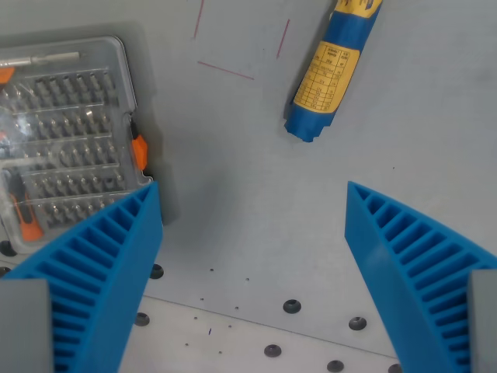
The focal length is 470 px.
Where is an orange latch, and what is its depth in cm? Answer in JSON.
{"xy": [139, 151], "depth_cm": 38.0}
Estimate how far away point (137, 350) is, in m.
0.488
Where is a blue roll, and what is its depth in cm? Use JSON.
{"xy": [330, 74], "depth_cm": 33.5}
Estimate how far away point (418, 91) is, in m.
0.373
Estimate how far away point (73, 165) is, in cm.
38.1
